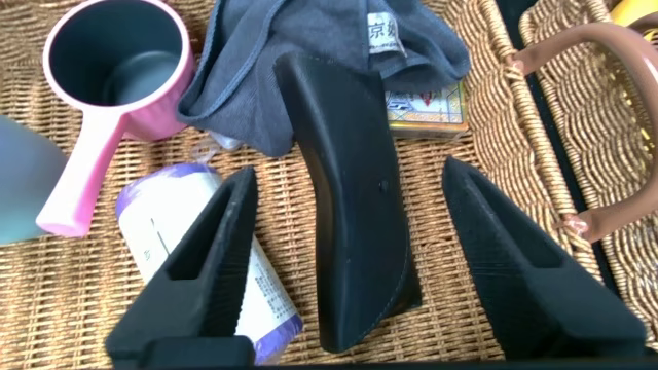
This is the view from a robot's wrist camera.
For this image, determine the depth of the point at <270, 128>. (Unit: metres) -> ~0.222 m
Q: distance between the pink scoop near <103, 83> and the point at <171, 313>, in metres? -> ~0.243 m
At what distance from the camera does the pink scoop near <103, 83> appear, in metres? -> ~0.243 m
In terms of distance from the camera, by what margin does the point at <222, 138> exceed the point at <171, 313>, in metres? -> ~0.163 m
